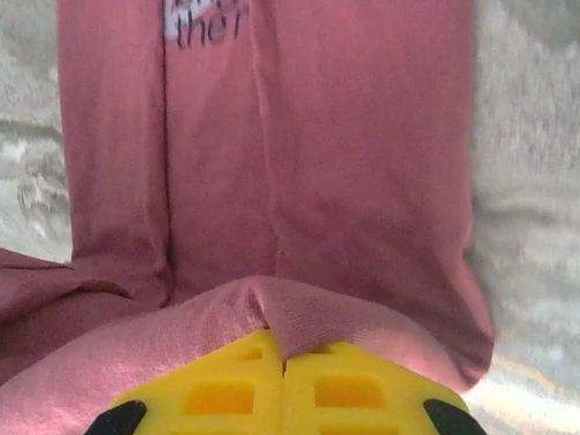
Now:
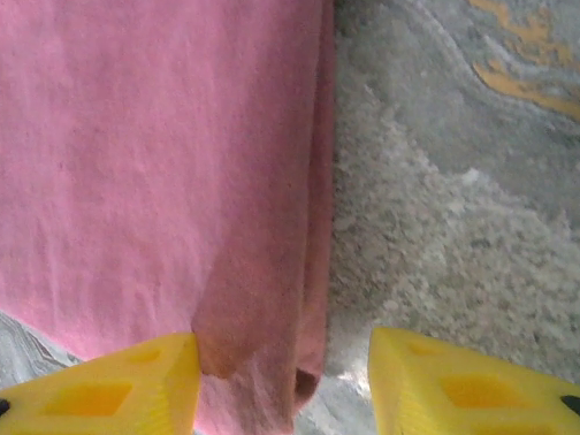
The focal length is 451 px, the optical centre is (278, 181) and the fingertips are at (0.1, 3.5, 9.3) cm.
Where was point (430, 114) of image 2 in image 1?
[543, 15]
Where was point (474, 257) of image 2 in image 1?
[574, 103]
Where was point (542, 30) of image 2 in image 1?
out of view
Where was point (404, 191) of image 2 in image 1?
[525, 69]
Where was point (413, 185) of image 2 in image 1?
[532, 64]
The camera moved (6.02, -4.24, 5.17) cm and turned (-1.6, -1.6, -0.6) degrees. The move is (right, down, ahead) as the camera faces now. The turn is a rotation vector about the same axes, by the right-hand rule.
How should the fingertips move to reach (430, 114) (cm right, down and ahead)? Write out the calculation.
Match in image 1: (543, 15)
Lens distortion: small
With the camera's turn undone = (543, 15) rotated by (1.6, 1.6, 0.6) degrees = (565, 0)
Parallax in x = 565 − 430 = 135 px
Pixels from centre = 565 − 278 = 287 px
Depth = (focal length × move right − pixels from centre × move ahead) ÷ parallax = (451 × 6.02 − 287 × 5.17) ÷ 135 = (2715.02 − 1483.79) ÷ 135 = 1231.23 ÷ 135 = 9.1 cm
Right of the camera = (x − centre x) × depth ÷ focal length = (430 − 278) × 9.1 ÷ 451 = 3.1 cm
Down from the camera = (y − centre y) × depth ÷ focal length = (114 − 181) × 9.1 ÷ 451 = -1.4 cm
From the fingertips = (right, down, depth) − fingertips = (3.1, -1.4, 9.1) − (0.1, 3.5, 9.3) = (3.0, -4.9, -0.2) cm
Between the fingers? no
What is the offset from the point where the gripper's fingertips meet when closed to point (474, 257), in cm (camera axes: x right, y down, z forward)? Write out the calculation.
Match in image 1: (574, 103)
Lens distortion: small
With the camera's turn undone = (574, 103) rotated by (1.6, 1.6, 0.6) degrees = (595, 92)
Parallax in y = 92 − 257 = -165 px
Pixels from centre = 92 − 181 = -89 px
Depth = (focal length × move down − pixels from centre × move ahead) ÷ parallax = (451 × (-4.24) − (-89) × 5.17) ÷ (-165) = (-1912.24 − (-460.13)) ÷ (-165) = -1452.11 ÷ (-165) = 8.8 cm
Right of the camera = (x − centre x) × depth ÷ focal length = (474 − 278) × 8.8 ÷ 451 = 3.8 cm
Down from the camera = (y − centre y) × depth ÷ focal length = (257 − 181) × 8.8 ÷ 451 = 1.5 cm
From the fingertips = (right, down, depth) − fingertips = (3.8, 1.5, 8.8) − (0.1, 3.5, 9.3) = (3.7, -2.0, -0.5) cm
Between the fingers? no
